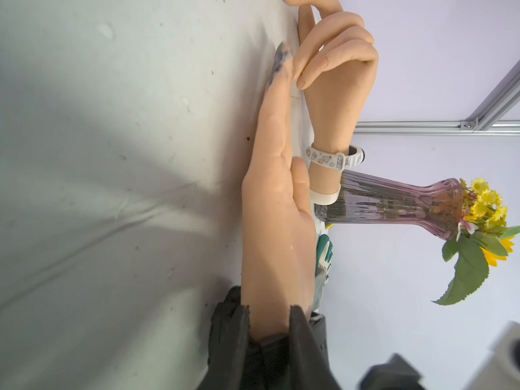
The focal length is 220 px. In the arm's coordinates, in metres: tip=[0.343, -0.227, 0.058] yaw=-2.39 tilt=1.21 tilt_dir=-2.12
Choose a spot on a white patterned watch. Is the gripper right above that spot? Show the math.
White patterned watch: at (337, 161)
Spot straight below the gripper: (190, 294)
Gap right in the image: about 0.184 m
Gap up in the image: about 0.050 m
Image right, in the arm's axes = (cos(yaw), sin(yaw)) = (cos(-2.39), sin(-2.39)) = (-0.731, -0.683)
Image up, in the arm's axes = (-sin(yaw), cos(yaw)) = (0.683, -0.731)
Move = gap right * image right + gap up * image up = 0.184 * (-0.731, -0.683) + 0.050 * (0.683, -0.731) = (-0.100, -0.162) m
Goal = tip + move = (0.343, -0.227) + (-0.100, -0.162) = (0.243, -0.389) m
Length of the move = sqrt((-0.100)^2 + (-0.162)^2) = 0.190 m
Lined up (within 0.02 m)? 0.190 >= 0.02, so no
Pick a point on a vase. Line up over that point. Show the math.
Vase: at (374, 199)
Spot straight below the gripper: (190, 294)
Gap right in the image: about 0.350 m
Gap up in the image: about -0.024 m (measured in the arm's xy plane; from this camera angle, the point appears above the landing spot)
Image right, in the arm's axes = (cos(yaw), sin(yaw)) = (cos(-2.39), sin(-2.39)) = (-0.731, -0.683)
Image up, in the arm's axes = (-sin(yaw), cos(yaw)) = (0.683, -0.731)
Move = gap right * image right + gap up * image up = 0.350 * (-0.731, -0.683) + (-0.024) * (0.683, -0.731) = (-0.272, -0.222) m
Goal = tip + move = (0.343, -0.227) + (-0.272, -0.222) = (0.071, -0.449) m
Length of the move = sqrt((-0.272)^2 + (-0.222)^2) = 0.351 m
Lined up already (within 0.02 m)? 0.351 >= 0.02, so no
